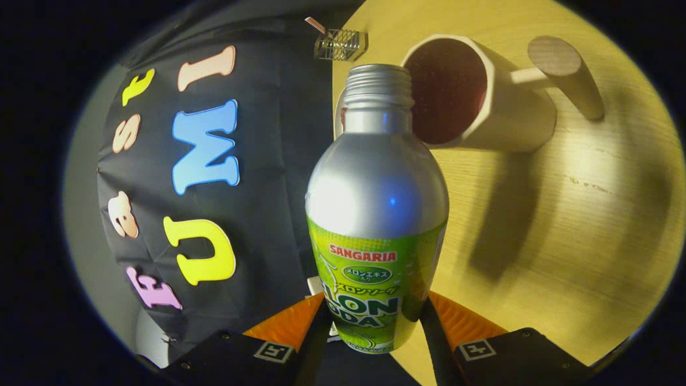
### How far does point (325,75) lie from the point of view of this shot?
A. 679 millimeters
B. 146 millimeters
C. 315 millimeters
A

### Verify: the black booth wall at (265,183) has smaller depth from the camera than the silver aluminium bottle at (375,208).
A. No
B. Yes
A

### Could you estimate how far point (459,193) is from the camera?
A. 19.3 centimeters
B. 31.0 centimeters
A

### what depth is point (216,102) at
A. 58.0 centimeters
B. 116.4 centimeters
A

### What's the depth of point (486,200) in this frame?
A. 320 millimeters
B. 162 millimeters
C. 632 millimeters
B

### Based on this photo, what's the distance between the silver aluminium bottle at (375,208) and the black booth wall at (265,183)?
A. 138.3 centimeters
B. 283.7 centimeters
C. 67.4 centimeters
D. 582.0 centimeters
C

